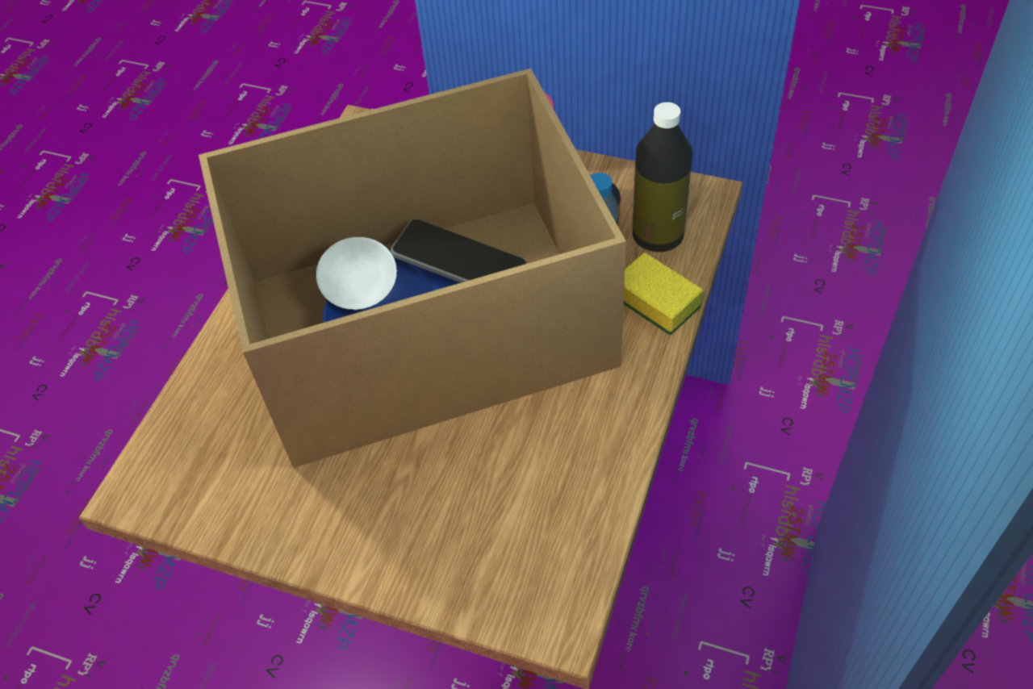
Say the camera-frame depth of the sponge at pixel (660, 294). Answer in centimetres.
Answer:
The sponge at pixel (660, 294) sits 129 cm from the camera.
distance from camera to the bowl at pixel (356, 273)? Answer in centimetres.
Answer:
In camera coordinates, the bowl at pixel (356, 273) has a depth of 131 cm.
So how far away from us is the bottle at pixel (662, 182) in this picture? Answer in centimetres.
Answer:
The bottle at pixel (662, 182) appears at a camera distance of 128 cm.
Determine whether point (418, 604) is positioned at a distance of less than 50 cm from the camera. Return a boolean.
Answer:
false
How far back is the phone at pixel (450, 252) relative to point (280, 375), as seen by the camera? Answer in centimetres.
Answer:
The additional distance from the camera to the phone at pixel (450, 252), beyond point (280, 375), is 24 cm.
